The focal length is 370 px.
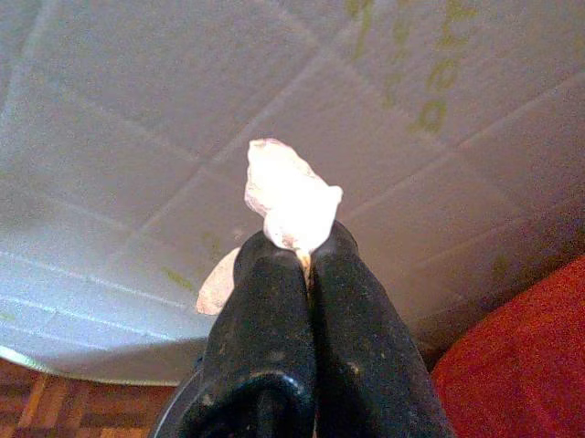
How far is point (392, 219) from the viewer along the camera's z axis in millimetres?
275

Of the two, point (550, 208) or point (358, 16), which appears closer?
point (358, 16)

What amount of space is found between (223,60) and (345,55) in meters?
0.056

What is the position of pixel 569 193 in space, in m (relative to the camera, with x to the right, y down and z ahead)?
(0.189, -0.017, 0.247)

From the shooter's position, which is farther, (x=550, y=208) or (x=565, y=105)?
(x=550, y=208)

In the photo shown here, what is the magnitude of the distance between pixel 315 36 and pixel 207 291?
11.9 cm

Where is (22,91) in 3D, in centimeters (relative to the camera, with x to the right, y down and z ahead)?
(-13.3, -6.3, 18.3)

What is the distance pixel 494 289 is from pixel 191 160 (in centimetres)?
31.6

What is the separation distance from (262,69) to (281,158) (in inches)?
4.11

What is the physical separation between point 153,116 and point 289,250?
0.493ft

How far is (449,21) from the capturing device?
155 mm

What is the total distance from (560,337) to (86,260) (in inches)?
14.72

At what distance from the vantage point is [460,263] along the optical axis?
0.325 metres

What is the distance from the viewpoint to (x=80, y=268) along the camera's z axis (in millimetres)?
354

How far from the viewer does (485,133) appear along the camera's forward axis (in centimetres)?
20.4

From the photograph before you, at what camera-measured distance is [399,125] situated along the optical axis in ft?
0.657

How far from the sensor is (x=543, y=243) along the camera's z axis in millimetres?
295

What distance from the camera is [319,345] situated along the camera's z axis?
6.3 cm

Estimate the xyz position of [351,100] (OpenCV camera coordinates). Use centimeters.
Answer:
(3.1, -6.0, 18.7)

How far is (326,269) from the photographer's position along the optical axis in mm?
74

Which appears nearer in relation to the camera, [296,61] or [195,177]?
[296,61]

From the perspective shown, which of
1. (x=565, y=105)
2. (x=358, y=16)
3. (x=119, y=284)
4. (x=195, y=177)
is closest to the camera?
(x=358, y=16)

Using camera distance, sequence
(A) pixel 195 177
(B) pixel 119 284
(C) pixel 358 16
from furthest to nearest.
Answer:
(B) pixel 119 284 → (A) pixel 195 177 → (C) pixel 358 16
